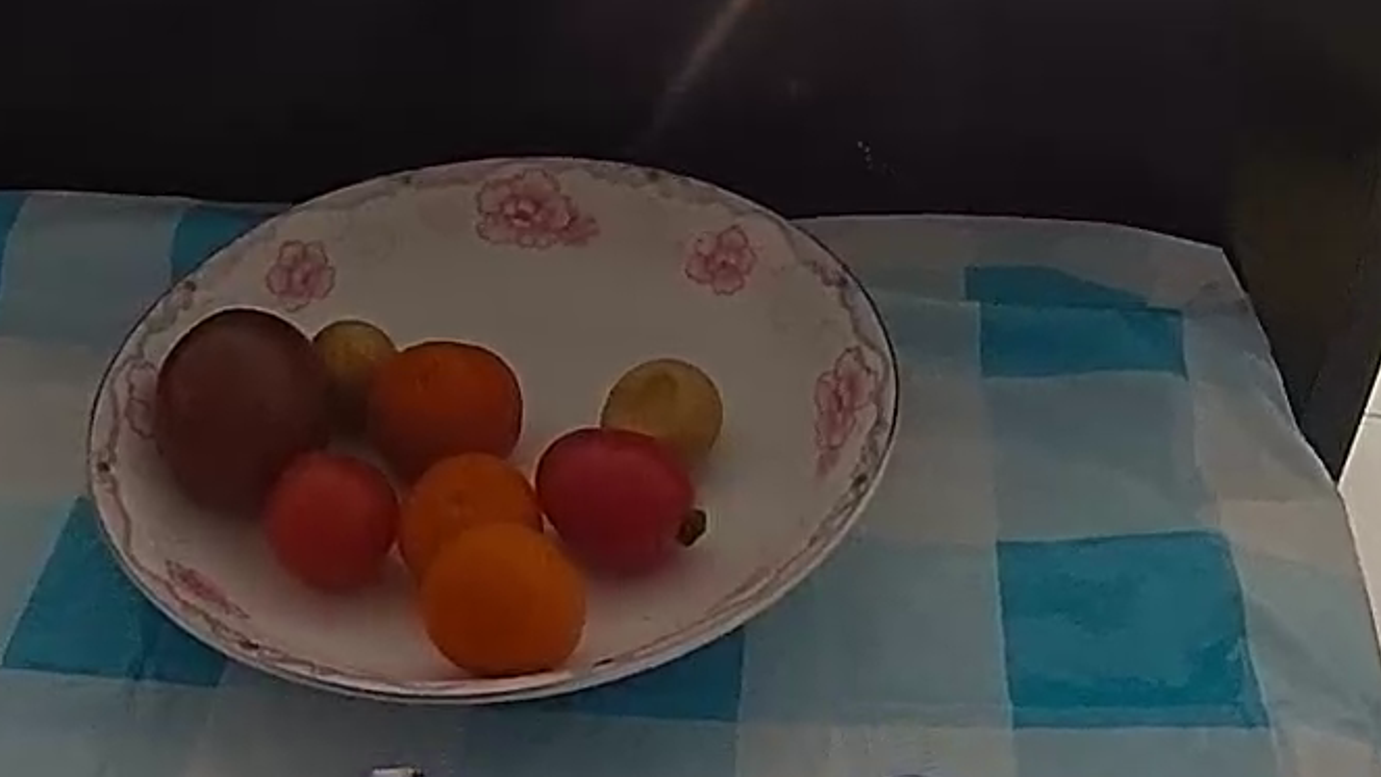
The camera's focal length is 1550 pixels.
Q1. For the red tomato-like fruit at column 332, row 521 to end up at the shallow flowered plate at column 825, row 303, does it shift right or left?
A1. Right

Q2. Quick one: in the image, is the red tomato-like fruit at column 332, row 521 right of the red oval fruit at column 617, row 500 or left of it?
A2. Left

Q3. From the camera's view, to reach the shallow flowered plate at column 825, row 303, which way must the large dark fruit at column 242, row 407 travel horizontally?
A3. Right

